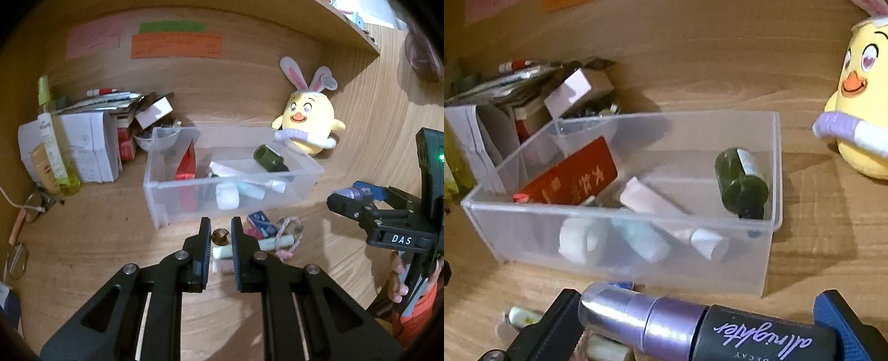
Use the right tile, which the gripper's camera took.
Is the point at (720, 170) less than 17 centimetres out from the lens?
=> No.
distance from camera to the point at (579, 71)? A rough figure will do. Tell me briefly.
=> Roughly 37 centimetres.
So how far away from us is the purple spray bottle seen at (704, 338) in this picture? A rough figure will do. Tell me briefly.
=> Estimated at 8 centimetres.
